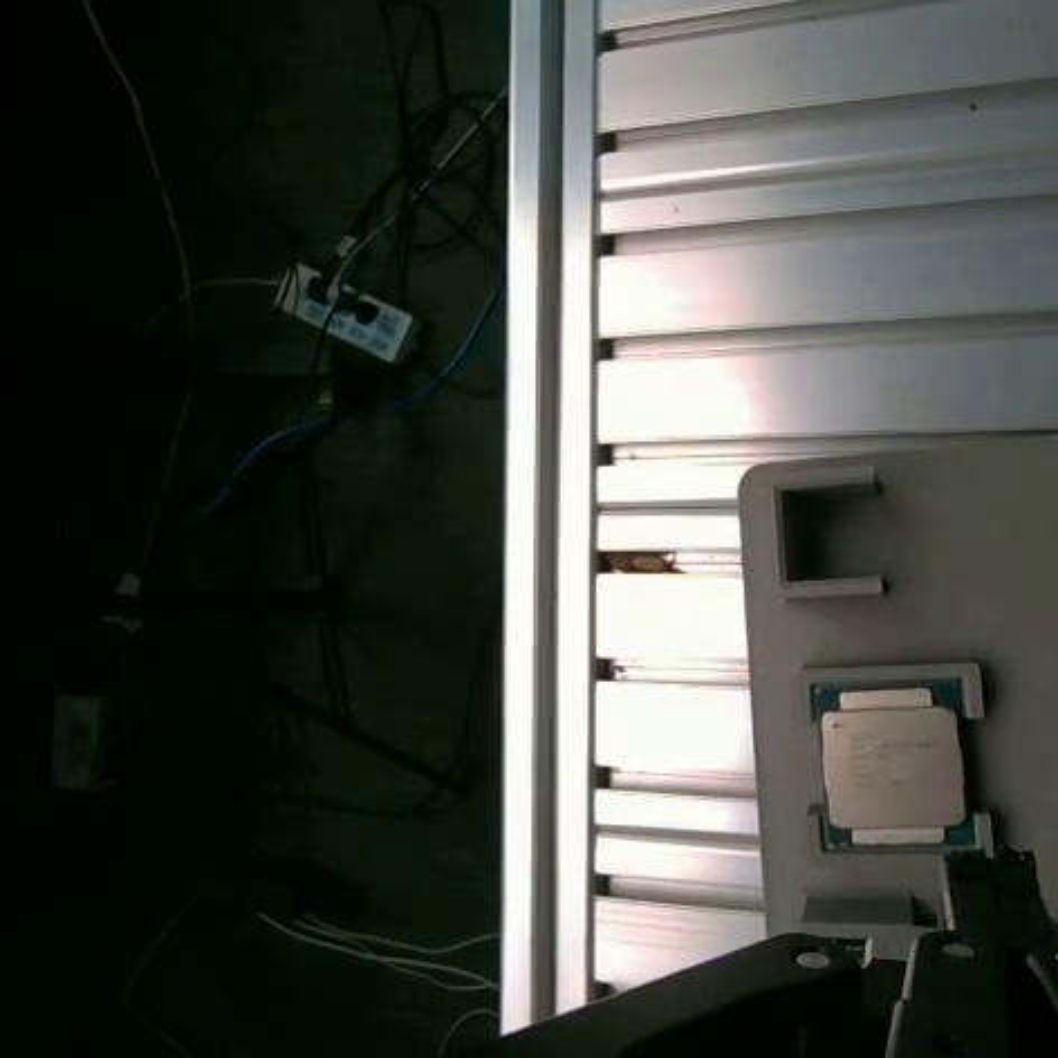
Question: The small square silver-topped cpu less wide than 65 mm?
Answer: yes

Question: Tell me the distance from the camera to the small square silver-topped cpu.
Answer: 279 mm

